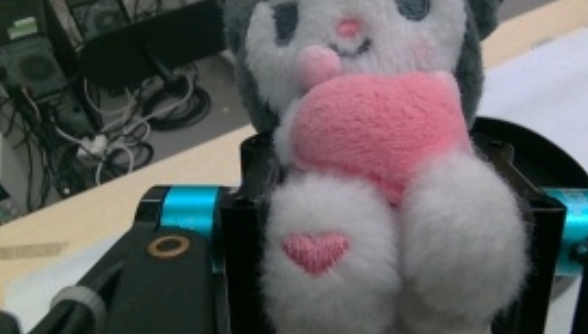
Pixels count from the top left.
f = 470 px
How far off is the surface at <441, 265> from whoever took this picture? Round it.
Answer: 6 centimeters or so.
The surface at <252, 198> — depth? Round it.
Answer: That's 8 centimeters.
In three-dimensional space, how far apart are the surface at <124, 170> and the grey-and-white plush toy at <369, 135>? Round it.
Answer: approx 142 centimeters
What's the camera's distance to the grey-and-white plush toy at <369, 135>? Round it.
Answer: Close to 7 centimeters.
Relative to the camera, is the surface at <124, 170> farther off than the surface at <471, 187>?
Answer: Yep.
how far behind the surface at <519, 332>, depth-wise, is the surface at <7, 144>? Round it.
Answer: It's 126 centimeters farther away.
What's the z-distance of the surface at <543, 209> from the camera? Round it.
Answer: Estimated at 7 centimeters.
Say how far the surface at <519, 332> is from the surface at <252, 198>. Round it.
Answer: The distance is about 5 centimeters.
